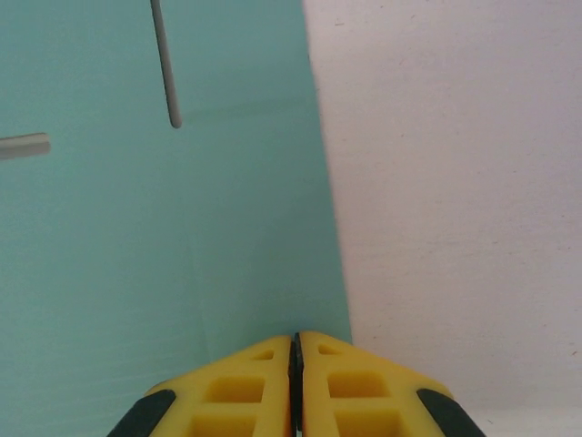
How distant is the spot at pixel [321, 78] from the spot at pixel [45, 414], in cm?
11.6
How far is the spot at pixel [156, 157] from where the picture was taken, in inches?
3.6
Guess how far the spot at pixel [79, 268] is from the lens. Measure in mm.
93
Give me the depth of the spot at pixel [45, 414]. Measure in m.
0.097
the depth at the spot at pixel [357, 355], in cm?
7.8
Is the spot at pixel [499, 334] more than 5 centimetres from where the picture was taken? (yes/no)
yes
